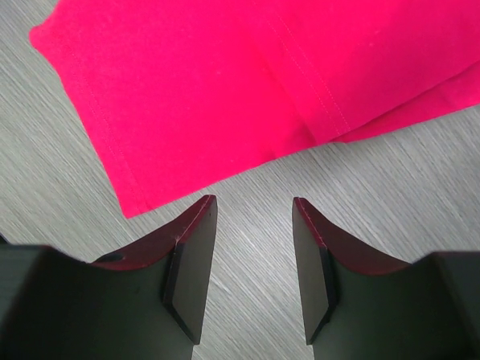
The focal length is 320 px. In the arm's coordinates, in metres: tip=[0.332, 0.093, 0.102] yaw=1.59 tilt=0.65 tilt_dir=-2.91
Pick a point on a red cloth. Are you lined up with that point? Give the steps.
Red cloth: at (198, 78)
Spot straight below the gripper: (273, 163)
Offset right in the image ≈ -0.055 m
Offset up in the image ≈ 0.061 m
Image right, in the arm's axes = (cos(yaw), sin(yaw)) = (cos(1.59), sin(1.59)) = (-0.019, 1.000)
Image up, in the arm's axes = (-sin(yaw), cos(yaw)) = (-1.000, -0.019)
Move = offset right × image right + offset up × image up = -0.055 × (-0.019, 1.000) + 0.061 × (-1.000, -0.019) = (-0.060, -0.056) m
Target = tip + move = (0.332, 0.093) + (-0.060, -0.056) = (0.272, 0.037) m
Length of the move = √((-0.060)² + (-0.056)²) = 0.082 m
Lined up (within 0.02 m)? 0.082 ≥ 0.02, so no
